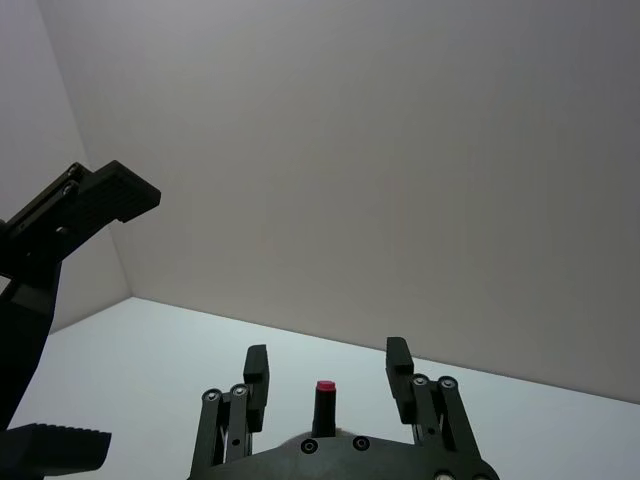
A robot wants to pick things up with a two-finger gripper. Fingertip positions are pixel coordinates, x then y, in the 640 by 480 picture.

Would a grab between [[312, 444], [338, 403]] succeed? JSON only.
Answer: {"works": true}

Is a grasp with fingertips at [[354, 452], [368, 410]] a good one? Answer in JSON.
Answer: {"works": false, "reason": "misses"}

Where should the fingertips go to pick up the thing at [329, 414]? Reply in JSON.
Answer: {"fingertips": [[306, 418], [352, 429]]}

